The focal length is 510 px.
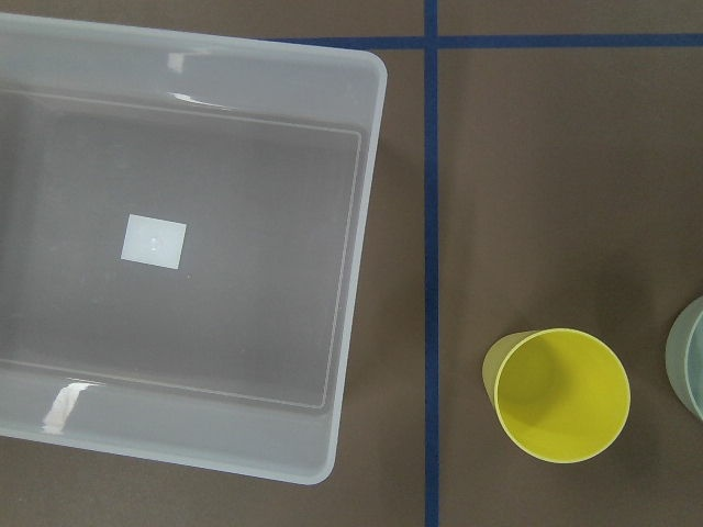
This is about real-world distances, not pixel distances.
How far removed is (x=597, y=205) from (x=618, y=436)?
169 millimetres

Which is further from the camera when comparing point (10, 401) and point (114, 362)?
point (114, 362)

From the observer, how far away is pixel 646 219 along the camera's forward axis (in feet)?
1.23

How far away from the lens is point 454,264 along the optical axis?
378mm

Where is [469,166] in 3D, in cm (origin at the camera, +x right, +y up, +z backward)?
(8.8, 7.5, -38.1)

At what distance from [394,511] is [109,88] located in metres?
0.38

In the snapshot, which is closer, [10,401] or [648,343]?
[10,401]

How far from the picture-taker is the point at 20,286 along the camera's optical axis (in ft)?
1.28

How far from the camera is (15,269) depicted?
0.39 meters

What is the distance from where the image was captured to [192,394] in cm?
38.0

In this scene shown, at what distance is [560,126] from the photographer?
0.38 meters

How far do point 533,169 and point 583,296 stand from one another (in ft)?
0.33

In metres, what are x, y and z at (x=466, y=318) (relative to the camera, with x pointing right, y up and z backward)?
(0.084, -0.039, -0.376)

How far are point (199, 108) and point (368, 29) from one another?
14.3cm

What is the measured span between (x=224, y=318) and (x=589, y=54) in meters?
0.34

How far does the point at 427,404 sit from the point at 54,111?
0.36 metres

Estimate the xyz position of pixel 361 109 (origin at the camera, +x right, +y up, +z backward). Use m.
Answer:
(0.007, 0.110, -0.358)

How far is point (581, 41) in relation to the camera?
0.38 m

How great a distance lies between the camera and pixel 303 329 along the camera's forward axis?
380 millimetres

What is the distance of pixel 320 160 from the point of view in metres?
0.39
